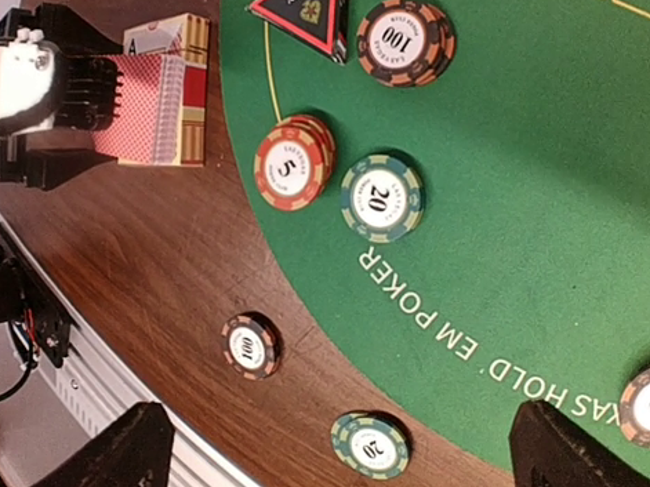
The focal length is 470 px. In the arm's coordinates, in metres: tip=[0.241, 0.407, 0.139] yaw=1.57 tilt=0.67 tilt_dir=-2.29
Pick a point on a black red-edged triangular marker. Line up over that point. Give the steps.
Black red-edged triangular marker: at (307, 6)
Where the gripper would land: (480, 307)
Gap right in the picture: about -0.077 m
Gap up in the picture: about 0.145 m
Picture right, in the arm's axes = (cos(yaw), sin(yaw)) = (cos(1.57), sin(1.57)) = (0.001, 1.000)
Picture up, in the arm's axes = (-sin(yaw), cos(yaw)) = (-1.000, 0.001)
Move = gap right * picture right + gap up * picture up = -0.077 * (0.001, 1.000) + 0.145 * (-1.000, 0.001) = (-0.145, -0.077) m
Goal = tip + move = (0.241, 0.407) + (-0.145, -0.077) = (0.096, 0.330) m
Length of the move = sqrt((-0.145)^2 + (-0.077)^2) = 0.164 m
Lined up to begin with (within 0.02 m)? 0.164 >= 0.02, so no
